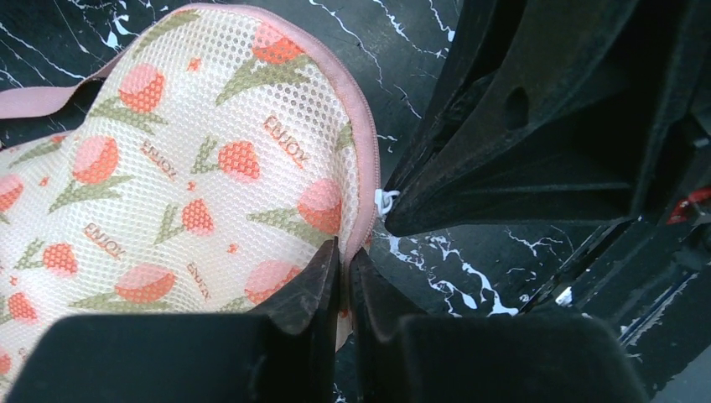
front-most of the laundry bag near (193, 160), the point at (597, 157): The point at (597, 157).
measured depth of the point at (308, 301): 0.085 m.
the point at (238, 44) range from camera: 0.142 m.
shallower of the point at (148, 119) and the point at (417, 23): The point at (148, 119).
